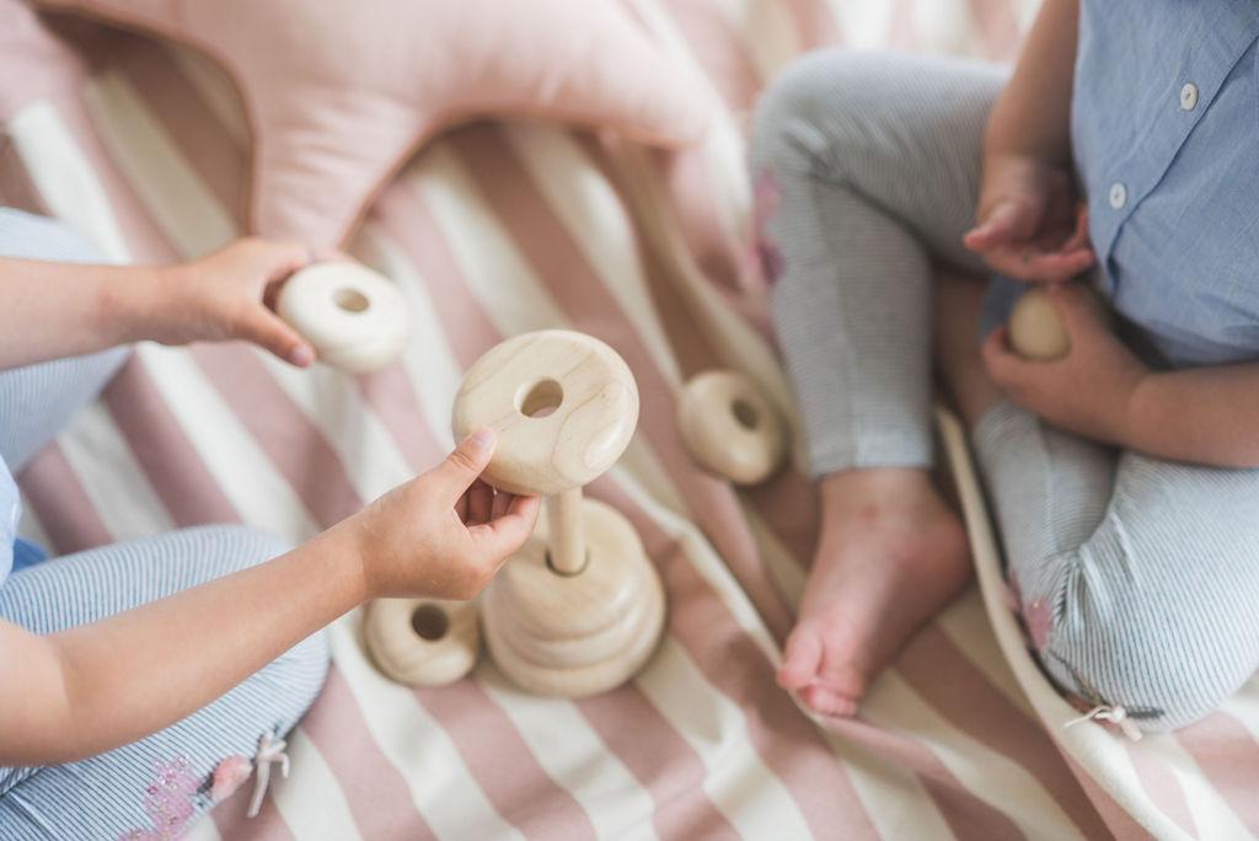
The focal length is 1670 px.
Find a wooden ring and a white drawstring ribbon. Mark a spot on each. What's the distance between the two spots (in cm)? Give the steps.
Wooden ring: pixel (548, 411), depth ~ 70.6 cm
White drawstring ribbon: pixel (263, 767), depth ~ 78.0 cm
Offset across the image ~ 21.5 cm
Depth offset = 78.0 - 70.6 = 7.4 cm
Straight-line distance = sqrt(offset across the image**2 + depth offset**2) = sqrt(21.5**2 + 7.4**2) = 22.7 cm
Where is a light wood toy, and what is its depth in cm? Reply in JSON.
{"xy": [578, 539], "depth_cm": 78.7}
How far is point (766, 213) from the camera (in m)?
0.920
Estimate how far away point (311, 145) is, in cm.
90.3
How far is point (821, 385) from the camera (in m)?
0.882
